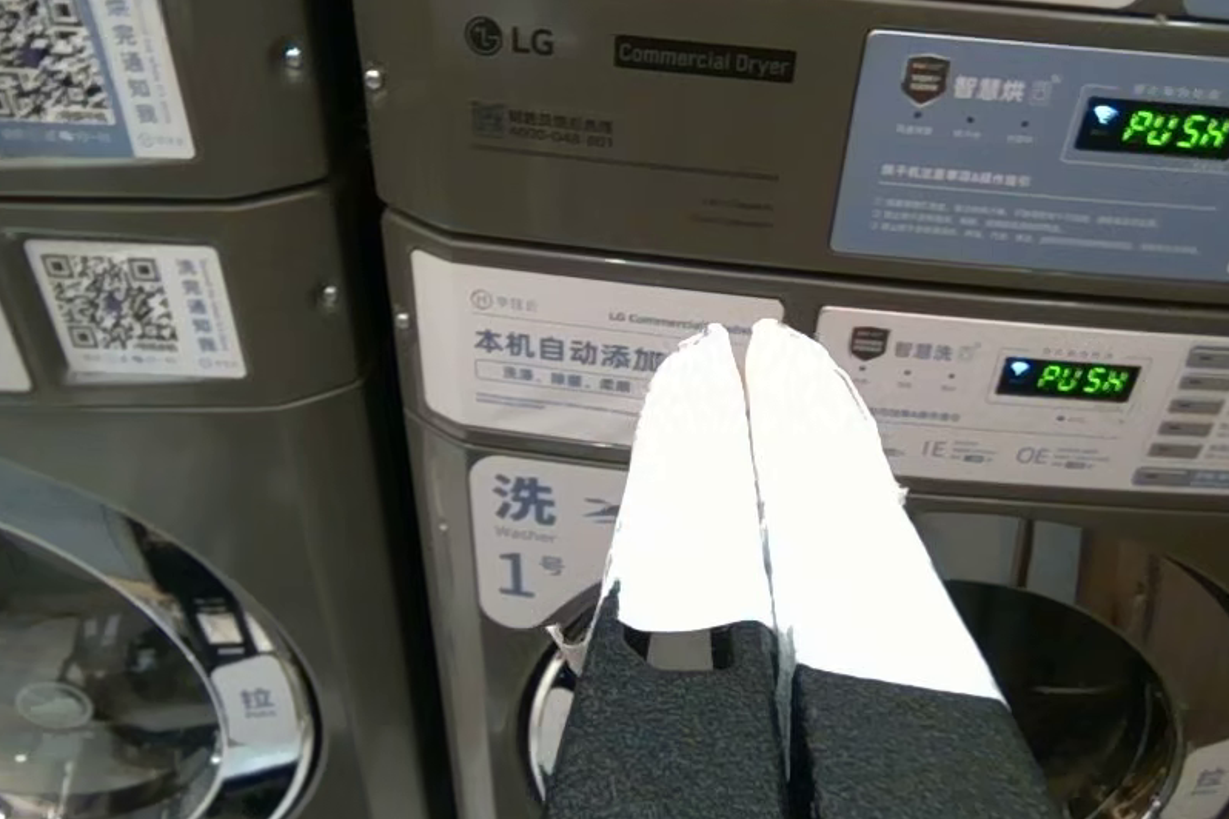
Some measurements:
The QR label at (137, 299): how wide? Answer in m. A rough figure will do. 0.10 m
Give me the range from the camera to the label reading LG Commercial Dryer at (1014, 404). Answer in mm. 519 mm
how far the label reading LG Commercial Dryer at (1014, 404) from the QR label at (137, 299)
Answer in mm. 470 mm
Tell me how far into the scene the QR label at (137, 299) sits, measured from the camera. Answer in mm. 540 mm
